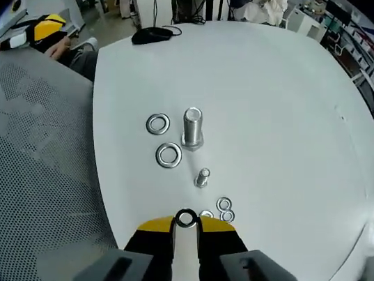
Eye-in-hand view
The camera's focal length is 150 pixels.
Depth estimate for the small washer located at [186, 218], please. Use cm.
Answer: Approx. 14.0 centimetres.
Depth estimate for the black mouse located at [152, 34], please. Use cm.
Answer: Approx. 28.5 centimetres.
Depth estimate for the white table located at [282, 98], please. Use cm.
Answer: Approx. 23.2 centimetres.
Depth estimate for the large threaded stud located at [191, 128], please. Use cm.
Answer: Approx. 15.4 centimetres.
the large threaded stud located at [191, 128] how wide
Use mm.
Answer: Approx. 19 millimetres.
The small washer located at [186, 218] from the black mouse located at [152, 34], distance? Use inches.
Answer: Approx. 16.1 inches.
